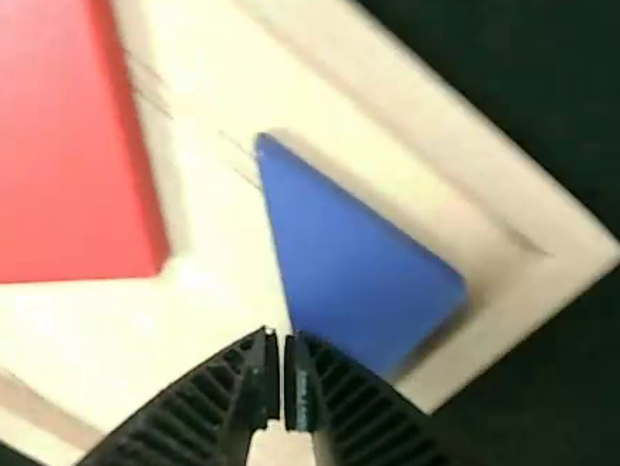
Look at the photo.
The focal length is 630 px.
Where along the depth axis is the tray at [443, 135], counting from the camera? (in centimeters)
10.9
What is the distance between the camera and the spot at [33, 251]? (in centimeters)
12.1
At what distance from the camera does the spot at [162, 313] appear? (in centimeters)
13.1
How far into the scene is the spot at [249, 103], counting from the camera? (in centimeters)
11.1
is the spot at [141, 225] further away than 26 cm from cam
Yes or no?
No.
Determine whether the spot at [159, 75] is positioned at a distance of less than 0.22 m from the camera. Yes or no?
Yes.
